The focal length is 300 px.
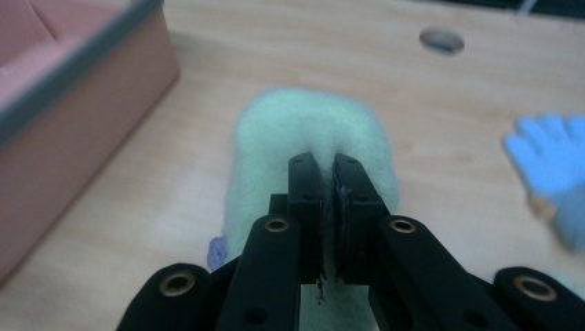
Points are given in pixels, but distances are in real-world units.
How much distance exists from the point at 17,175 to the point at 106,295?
0.09 meters

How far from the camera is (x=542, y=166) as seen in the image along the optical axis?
0.758 feet

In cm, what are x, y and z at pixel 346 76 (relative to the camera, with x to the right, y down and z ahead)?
(5.6, -9.0, 30.3)

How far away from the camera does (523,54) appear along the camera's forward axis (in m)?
0.32

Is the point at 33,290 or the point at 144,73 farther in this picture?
the point at 144,73

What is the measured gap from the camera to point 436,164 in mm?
242

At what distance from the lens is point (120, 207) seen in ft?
0.72

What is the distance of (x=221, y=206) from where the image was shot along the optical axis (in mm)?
221

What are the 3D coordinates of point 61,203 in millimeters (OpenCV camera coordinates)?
(-162, 27, 209)

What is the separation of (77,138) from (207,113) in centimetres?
10.3

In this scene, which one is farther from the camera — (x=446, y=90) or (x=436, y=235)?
(x=446, y=90)

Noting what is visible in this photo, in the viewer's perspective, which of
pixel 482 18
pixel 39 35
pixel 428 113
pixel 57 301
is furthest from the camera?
pixel 482 18

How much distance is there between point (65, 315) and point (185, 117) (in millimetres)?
167

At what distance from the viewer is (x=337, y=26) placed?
35.4 cm

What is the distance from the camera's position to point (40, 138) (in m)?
0.18

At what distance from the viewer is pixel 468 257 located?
0.20 meters

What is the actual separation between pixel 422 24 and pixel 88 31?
372 millimetres
